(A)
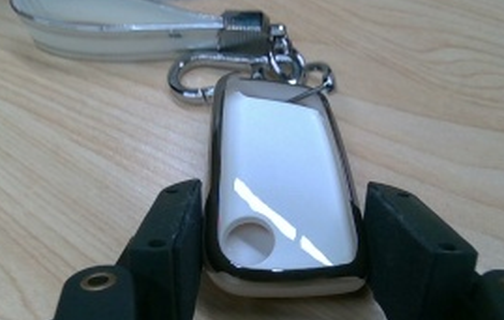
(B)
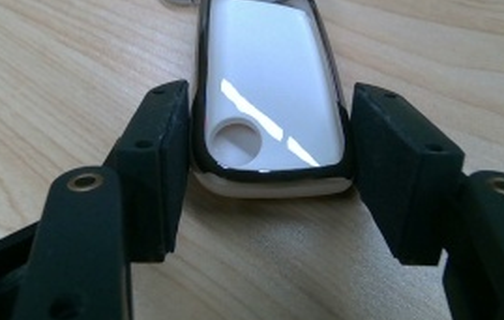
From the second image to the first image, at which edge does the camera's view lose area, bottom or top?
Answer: bottom
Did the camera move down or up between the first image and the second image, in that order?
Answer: down
